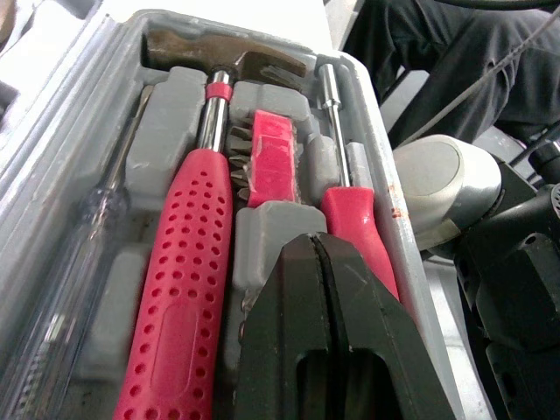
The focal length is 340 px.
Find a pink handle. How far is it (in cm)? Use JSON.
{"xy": [168, 384], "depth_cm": 7.1}
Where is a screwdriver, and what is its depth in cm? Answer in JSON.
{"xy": [36, 380], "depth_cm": 7.1}
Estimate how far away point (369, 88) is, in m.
0.173
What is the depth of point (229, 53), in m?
0.153
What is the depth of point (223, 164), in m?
0.112
